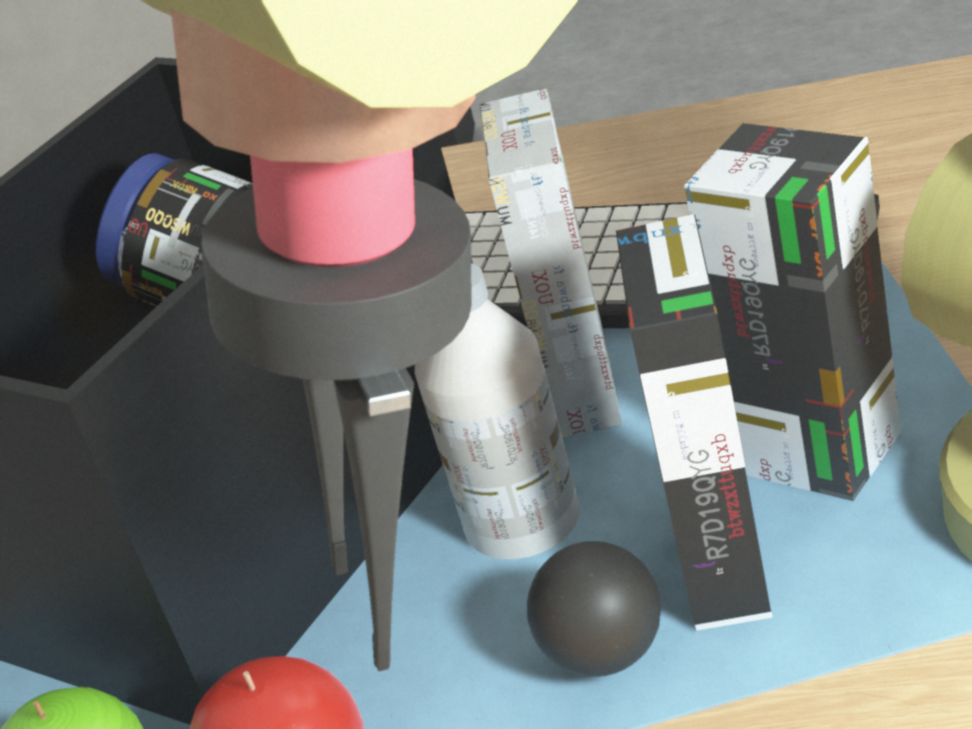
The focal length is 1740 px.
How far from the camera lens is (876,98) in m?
1.278

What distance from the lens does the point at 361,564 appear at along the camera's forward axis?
98.3 cm

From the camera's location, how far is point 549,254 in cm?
96.0

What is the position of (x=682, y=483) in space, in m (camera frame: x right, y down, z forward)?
(0.093, 0.057, 0.825)

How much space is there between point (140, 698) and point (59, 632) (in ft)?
0.183

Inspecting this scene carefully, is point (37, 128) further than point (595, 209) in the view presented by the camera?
Yes

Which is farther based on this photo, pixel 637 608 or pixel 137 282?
pixel 137 282

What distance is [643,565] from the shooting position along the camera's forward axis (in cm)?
85.8

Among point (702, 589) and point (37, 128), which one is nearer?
point (702, 589)

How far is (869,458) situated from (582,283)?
184 millimetres

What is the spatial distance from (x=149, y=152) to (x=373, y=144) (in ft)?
2.068

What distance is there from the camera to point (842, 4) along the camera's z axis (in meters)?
3.251

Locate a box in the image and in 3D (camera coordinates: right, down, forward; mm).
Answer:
(693, 420), at (96, 26, 803)

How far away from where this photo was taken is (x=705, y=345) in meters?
0.779

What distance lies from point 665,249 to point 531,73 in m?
2.542

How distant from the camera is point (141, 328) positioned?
81.1 cm

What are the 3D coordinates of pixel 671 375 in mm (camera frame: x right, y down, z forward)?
(84, 5, 789)

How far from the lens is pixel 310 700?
0.804 meters
